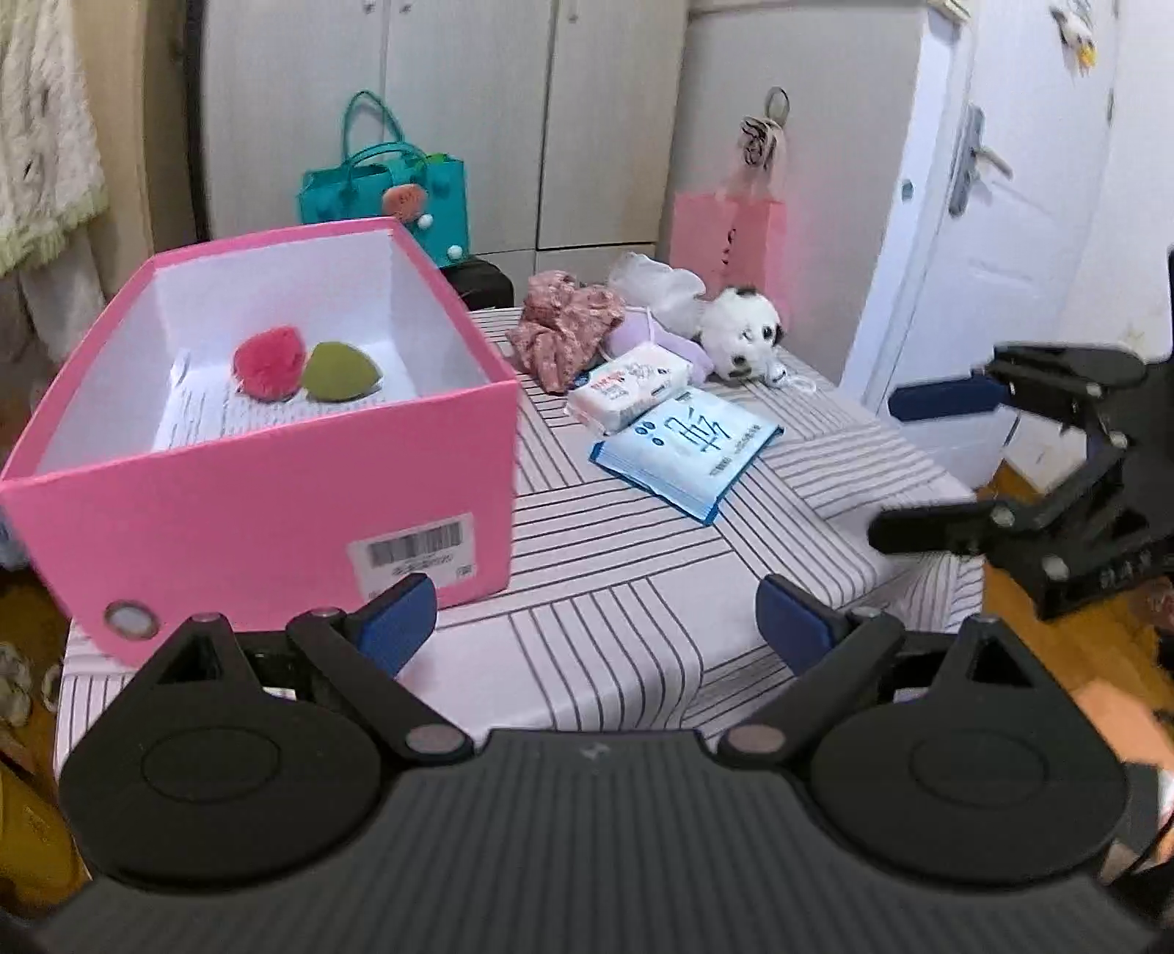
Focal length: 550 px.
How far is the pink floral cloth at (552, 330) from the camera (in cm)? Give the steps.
Physical size ≈ 7.8 cm
Opposite edges: (524, 368), (586, 286)
Size in pixels = √((586 − 524)² + (368 − 286)²) = 103 px
Distance from the camera = focal length × physical size ÷ size in pixels = 550 × 7.8 ÷ 103 = 41.7 cm
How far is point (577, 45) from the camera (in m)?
0.95
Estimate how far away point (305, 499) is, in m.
0.17
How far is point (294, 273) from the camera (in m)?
0.37
